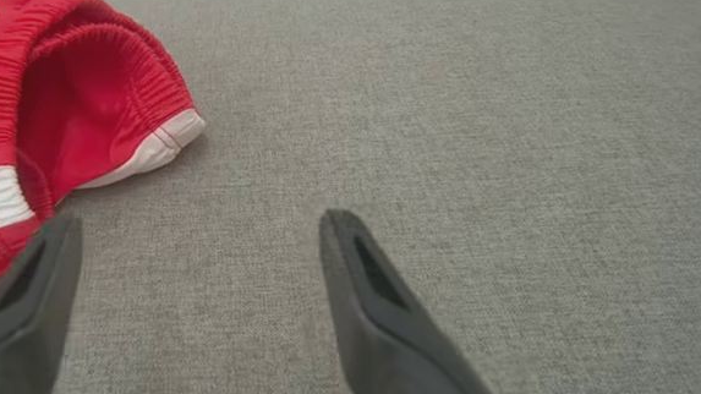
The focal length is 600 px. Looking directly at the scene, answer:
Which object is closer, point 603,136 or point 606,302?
point 606,302

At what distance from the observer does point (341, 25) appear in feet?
1.100

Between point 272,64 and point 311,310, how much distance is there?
0.492 ft

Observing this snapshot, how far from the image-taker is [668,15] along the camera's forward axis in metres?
0.355

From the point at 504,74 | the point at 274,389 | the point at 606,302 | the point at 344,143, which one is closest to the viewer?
the point at 274,389

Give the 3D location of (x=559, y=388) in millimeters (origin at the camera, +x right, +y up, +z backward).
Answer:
(54, -51, -171)

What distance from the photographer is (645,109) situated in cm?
27.2

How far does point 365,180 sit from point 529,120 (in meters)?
0.077

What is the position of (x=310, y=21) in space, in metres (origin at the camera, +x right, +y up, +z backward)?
(-0.022, 0.097, -0.338)

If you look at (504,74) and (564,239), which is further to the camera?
(504,74)

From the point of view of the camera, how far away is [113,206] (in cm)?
21.0

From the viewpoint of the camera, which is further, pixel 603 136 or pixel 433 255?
pixel 603 136

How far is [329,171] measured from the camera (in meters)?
0.229

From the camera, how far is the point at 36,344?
3.05 inches

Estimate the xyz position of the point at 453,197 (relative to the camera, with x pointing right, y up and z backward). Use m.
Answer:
(0.035, 0.000, -0.222)

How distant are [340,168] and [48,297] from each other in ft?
0.512

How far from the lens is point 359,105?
265mm

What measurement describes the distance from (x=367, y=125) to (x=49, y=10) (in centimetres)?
12.9

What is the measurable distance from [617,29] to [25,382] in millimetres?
330

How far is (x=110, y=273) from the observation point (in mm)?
187

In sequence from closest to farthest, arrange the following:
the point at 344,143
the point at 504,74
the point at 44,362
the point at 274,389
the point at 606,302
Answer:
1. the point at 44,362
2. the point at 274,389
3. the point at 606,302
4. the point at 344,143
5. the point at 504,74

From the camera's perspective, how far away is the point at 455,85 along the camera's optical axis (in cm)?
28.1

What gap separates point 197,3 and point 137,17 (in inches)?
1.53
